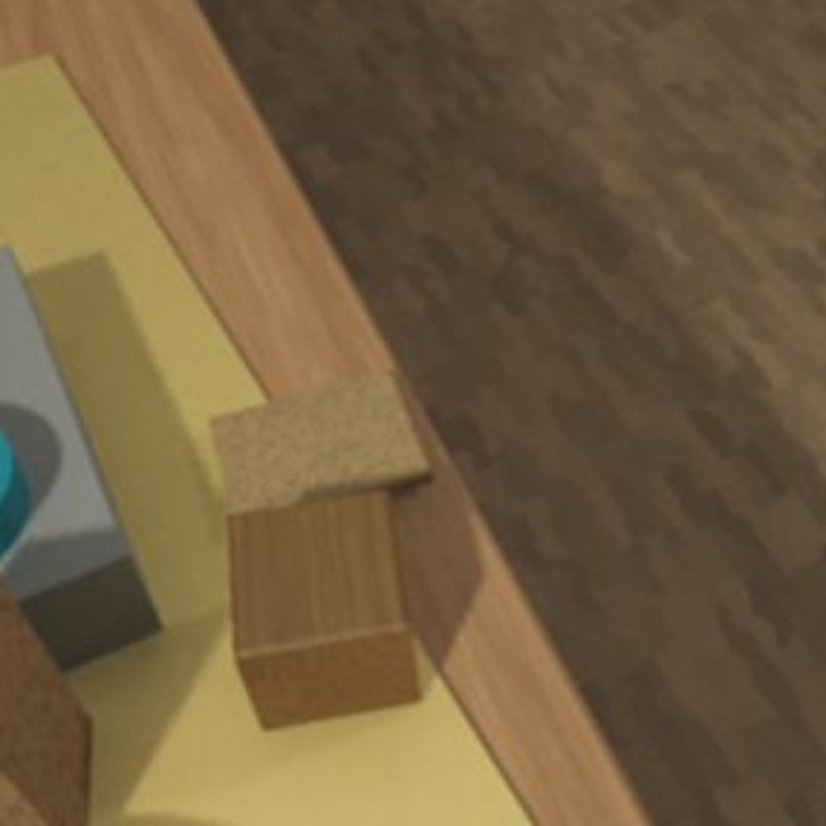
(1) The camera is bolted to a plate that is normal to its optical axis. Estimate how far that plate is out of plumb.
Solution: About 50°
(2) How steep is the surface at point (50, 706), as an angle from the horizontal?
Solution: About 90°
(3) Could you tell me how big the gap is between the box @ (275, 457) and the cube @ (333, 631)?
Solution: About 1.7 centimeters
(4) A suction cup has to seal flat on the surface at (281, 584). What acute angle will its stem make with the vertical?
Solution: About 0°
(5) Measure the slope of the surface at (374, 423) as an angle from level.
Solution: About 0°
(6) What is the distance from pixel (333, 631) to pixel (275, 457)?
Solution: About 7.7 centimeters
